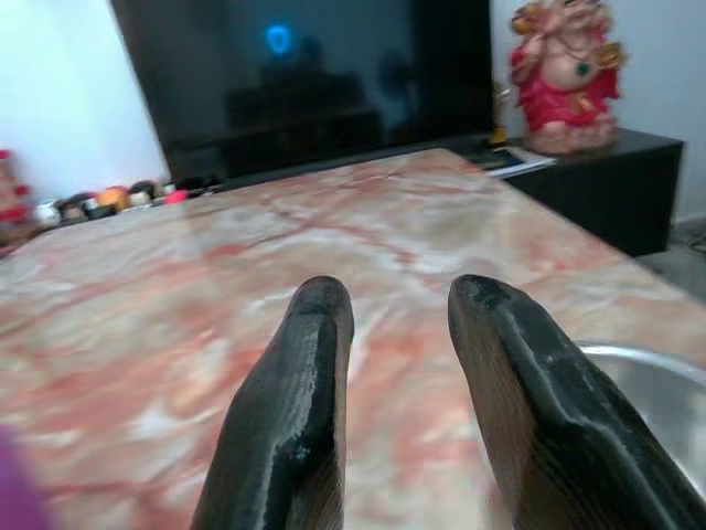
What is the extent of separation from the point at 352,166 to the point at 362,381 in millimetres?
679

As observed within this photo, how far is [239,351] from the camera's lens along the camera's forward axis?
0.386 metres

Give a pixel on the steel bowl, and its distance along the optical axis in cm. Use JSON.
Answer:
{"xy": [651, 381], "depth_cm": 23.3}

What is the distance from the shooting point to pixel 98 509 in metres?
0.266

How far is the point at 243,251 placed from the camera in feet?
1.979

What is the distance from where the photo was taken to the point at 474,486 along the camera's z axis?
0.761 feet

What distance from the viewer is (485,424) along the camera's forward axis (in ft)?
0.276

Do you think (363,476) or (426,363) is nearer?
(363,476)

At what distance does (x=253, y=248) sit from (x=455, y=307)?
1.713 ft

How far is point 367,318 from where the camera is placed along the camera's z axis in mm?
395

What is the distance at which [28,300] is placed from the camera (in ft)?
1.955

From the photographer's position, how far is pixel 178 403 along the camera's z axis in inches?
13.34

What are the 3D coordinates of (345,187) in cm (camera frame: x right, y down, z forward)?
(-0.9, -13.0, 80.7)

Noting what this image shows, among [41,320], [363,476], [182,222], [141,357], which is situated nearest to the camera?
[363,476]

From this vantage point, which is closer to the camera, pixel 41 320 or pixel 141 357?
pixel 141 357

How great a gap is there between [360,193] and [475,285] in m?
0.671

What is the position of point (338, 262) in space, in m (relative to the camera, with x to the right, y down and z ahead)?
(-0.014, 0.004, 0.512)

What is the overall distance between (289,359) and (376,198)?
65.7 centimetres
